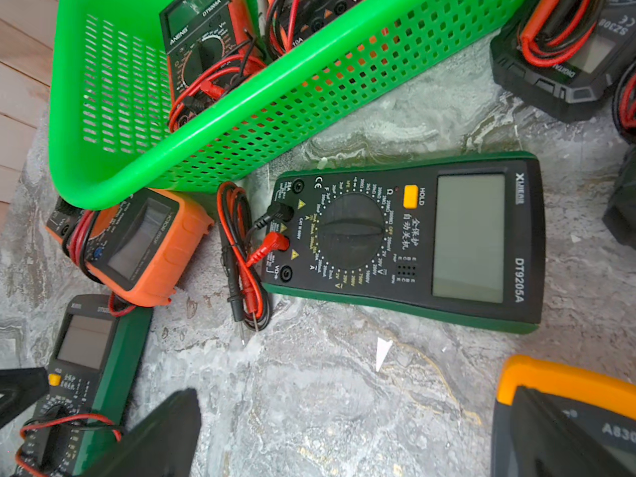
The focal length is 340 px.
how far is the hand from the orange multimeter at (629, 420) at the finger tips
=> That's about 11.6 cm.
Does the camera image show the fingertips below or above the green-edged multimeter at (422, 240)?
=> The fingertips appear below the green-edged multimeter at (422, 240) in the camera image.
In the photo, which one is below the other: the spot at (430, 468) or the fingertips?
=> In the photo, the spot at (430, 468) is below the fingertips.
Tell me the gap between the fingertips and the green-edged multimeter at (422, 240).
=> Roughly 10.8 cm.
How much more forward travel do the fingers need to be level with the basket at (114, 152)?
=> Approx. 19.1 cm.
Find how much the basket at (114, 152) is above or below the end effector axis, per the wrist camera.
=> Moving 1.4 cm up aligns it.
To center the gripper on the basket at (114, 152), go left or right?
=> Left, as far as I can tell.
